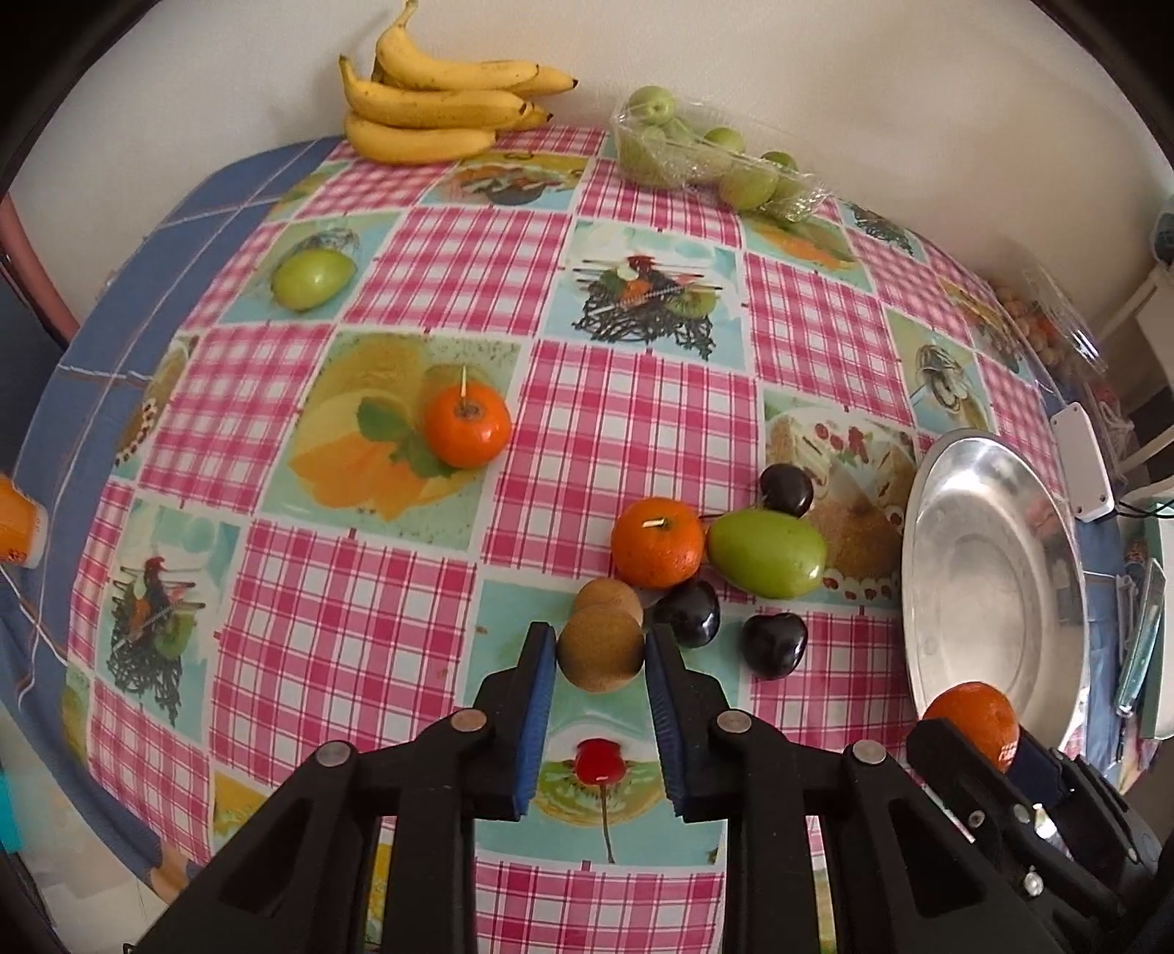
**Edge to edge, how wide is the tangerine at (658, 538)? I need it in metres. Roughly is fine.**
about 0.04 metres

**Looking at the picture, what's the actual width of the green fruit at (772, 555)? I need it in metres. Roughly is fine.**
about 0.03 metres

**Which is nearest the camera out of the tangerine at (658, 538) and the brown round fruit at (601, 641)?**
the brown round fruit

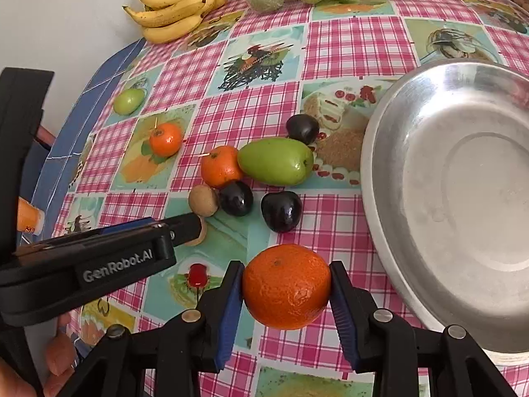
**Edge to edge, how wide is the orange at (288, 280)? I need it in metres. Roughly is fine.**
about 0.04 metres

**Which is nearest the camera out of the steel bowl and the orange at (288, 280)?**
the orange

